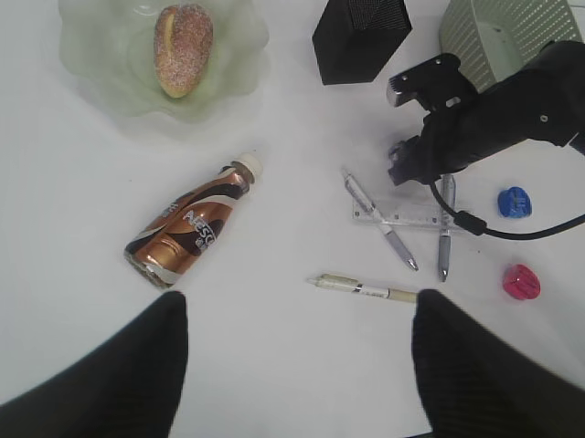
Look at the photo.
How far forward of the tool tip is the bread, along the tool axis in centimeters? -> 41.0 centimetres
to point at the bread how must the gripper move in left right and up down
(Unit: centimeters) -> 12.0 centimetres left, 7.2 centimetres up
